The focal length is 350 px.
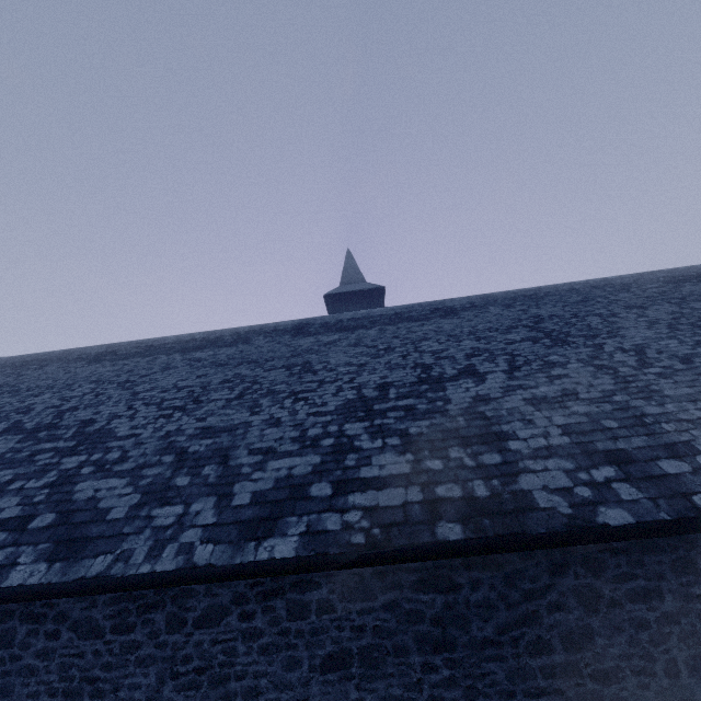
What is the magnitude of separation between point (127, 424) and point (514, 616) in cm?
810

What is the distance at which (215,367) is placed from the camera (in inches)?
409

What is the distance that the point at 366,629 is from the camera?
14.0 ft

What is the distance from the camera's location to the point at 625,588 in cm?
419

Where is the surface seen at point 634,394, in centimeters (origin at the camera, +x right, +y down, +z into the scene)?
(518, 81, 638)

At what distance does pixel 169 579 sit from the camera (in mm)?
4434

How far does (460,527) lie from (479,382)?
3.62 metres

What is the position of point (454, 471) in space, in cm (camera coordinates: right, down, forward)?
(158, 185, 535)

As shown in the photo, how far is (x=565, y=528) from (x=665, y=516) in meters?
1.20

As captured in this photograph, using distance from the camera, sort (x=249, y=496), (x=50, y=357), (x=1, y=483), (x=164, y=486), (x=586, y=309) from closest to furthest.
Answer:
(x=249, y=496) → (x=164, y=486) → (x=1, y=483) → (x=586, y=309) → (x=50, y=357)

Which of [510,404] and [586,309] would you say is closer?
[510,404]

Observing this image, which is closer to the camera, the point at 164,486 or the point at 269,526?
the point at 269,526

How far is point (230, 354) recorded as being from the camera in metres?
11.2

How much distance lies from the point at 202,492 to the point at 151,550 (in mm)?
1040

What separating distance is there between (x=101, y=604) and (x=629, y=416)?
329 inches

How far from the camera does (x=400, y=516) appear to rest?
15.6 feet

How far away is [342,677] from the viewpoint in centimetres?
415

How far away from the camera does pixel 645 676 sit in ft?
12.9

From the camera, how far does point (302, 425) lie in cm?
701

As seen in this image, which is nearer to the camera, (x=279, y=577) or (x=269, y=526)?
(x=279, y=577)

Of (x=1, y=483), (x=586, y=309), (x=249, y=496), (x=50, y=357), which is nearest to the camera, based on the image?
(x=249, y=496)

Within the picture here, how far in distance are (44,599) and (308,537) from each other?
3.44 meters

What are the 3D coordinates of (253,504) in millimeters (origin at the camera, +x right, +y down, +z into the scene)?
(-1465, 2326, 5297)
